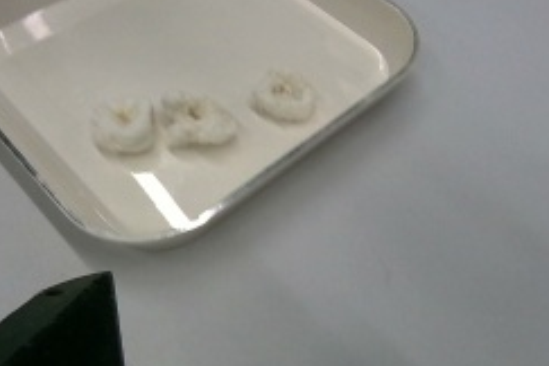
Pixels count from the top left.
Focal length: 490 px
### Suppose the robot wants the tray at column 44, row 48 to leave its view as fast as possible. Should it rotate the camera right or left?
Right.

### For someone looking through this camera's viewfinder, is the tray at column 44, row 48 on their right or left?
Left.

